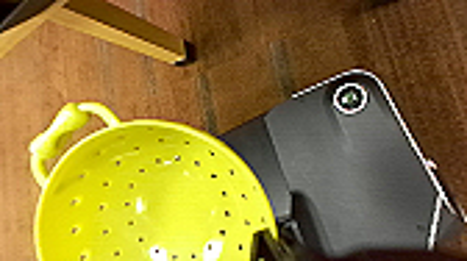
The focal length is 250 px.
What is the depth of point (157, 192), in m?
0.168
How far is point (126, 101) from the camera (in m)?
1.218
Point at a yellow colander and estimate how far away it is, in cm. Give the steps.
Location: (154, 195)
Edges: (40, 181), (257, 181)
Span in the image = 257 − 40 = 217 px
Physical span ≈ 13.2 cm
Distance from the camera = focal length × physical span / span in the image = 250 × 13.2 / 217 = 15.2 cm
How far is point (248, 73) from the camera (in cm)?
86.9
